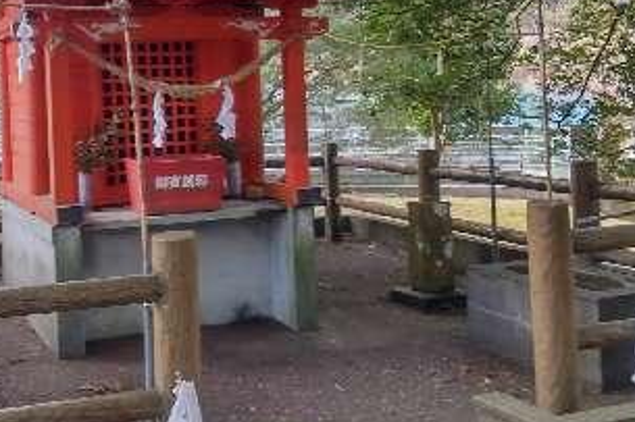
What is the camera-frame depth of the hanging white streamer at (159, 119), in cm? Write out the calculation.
Edge pixels: (159, 91), (159, 148)
Physical size parallel to the image plane ≈ 35.0 cm
Size in the image = 148 - 91 = 57 px
Focal length ≈ 930 px
Depth = focal length × physical size / size in the image = 930 × 35.0 / 57 = 571.1 cm
